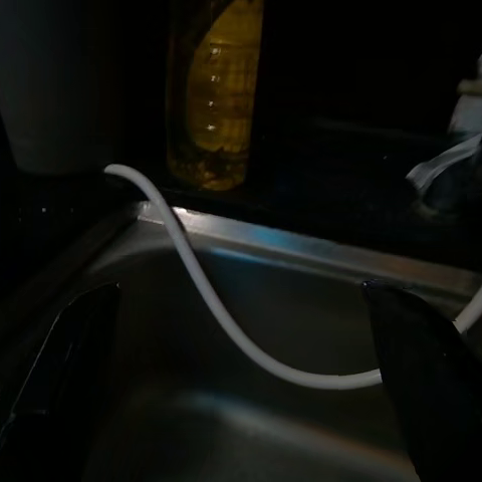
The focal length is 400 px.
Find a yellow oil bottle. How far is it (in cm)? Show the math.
Position in the image: (216, 94)
Edge pixels: (165, 90), (255, 96)
Apparent span = √((255 - 165)² + (96 - 90)²) = 90 px
Physical span ≈ 7.9 cm
Depth = focal length × physical span / apparent span = 400 × 7.9 / 90 = 35.1 cm
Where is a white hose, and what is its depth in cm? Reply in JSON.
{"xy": [220, 320], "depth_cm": 32.4}
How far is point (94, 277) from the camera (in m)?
0.31
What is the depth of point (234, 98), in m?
0.33
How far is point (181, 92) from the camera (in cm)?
35.1
